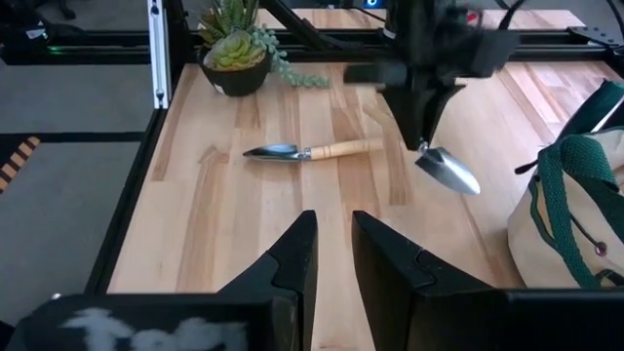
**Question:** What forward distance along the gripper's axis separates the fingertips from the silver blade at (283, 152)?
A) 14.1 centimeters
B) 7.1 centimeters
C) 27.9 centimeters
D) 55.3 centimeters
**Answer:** C) 27.9 centimeters

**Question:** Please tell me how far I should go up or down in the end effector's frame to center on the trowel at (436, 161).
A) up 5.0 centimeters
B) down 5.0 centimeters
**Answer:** B) down 5.0 centimeters

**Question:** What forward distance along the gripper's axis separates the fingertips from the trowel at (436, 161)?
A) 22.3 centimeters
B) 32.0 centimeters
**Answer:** A) 22.3 centimeters

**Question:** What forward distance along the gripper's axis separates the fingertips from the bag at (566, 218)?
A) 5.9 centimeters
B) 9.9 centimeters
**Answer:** B) 9.9 centimeters

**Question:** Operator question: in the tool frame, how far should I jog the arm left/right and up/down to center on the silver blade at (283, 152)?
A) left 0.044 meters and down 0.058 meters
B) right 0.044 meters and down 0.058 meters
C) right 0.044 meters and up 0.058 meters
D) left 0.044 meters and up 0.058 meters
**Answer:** A) left 0.044 meters and down 0.058 meters

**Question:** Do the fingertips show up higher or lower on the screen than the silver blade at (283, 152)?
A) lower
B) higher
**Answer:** A) lower

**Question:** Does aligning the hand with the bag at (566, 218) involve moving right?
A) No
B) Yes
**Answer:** B) Yes

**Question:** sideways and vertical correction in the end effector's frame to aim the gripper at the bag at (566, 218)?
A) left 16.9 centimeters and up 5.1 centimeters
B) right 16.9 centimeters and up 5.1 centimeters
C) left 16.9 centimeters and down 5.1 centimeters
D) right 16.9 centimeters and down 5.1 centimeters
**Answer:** D) right 16.9 centimeters and down 5.1 centimeters

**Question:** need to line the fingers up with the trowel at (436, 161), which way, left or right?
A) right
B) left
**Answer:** A) right

